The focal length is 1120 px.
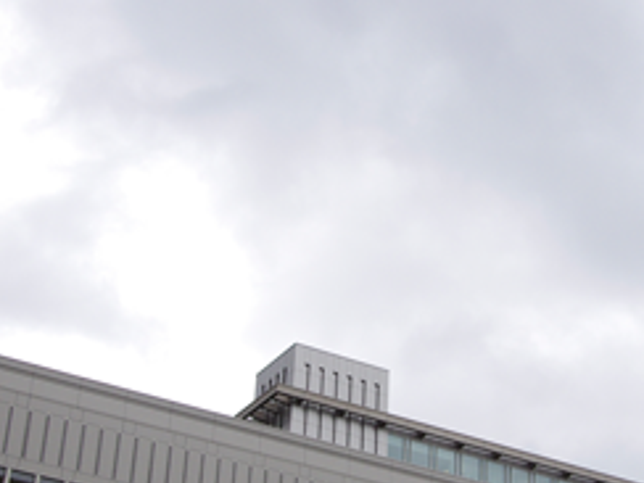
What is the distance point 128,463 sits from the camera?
5986 cm

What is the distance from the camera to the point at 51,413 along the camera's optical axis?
194 ft

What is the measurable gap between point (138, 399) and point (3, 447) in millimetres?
7969

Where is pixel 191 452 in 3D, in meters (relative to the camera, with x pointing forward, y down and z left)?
(61.90, 11.76, 7.25)

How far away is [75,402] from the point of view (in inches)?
2367

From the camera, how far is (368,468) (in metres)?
67.3

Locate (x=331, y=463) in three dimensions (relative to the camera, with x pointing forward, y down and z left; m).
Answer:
(66.29, 13.30, -0.56)

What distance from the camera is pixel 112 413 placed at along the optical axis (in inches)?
2397

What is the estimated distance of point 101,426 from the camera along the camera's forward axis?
60148mm

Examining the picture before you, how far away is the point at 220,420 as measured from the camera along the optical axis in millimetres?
63891

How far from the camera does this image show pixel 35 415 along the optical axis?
5878 centimetres

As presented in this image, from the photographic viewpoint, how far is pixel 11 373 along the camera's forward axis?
59172mm

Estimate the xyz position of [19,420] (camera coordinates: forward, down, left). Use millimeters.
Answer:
(58165, 9323, 15577)
